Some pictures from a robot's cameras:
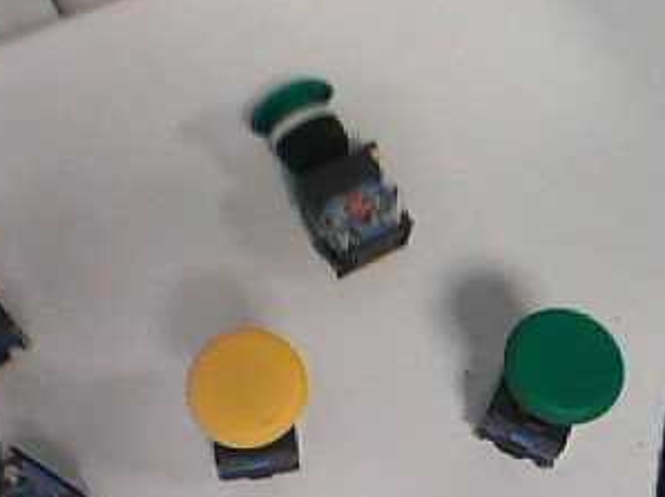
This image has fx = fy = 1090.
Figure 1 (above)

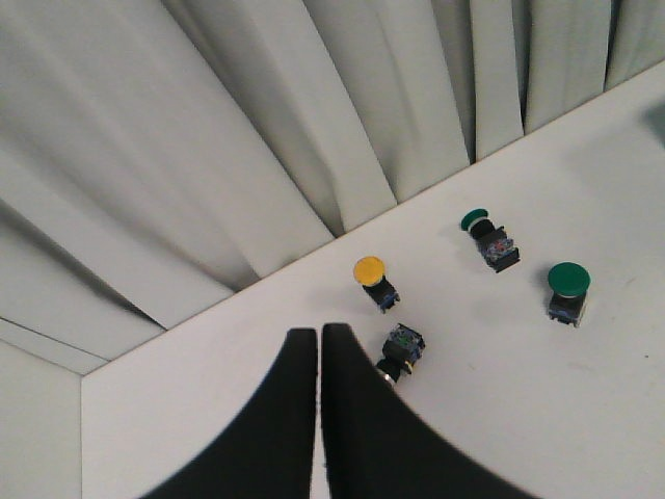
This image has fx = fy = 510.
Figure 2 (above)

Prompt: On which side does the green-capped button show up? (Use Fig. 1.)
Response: right

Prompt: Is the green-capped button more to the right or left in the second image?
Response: right

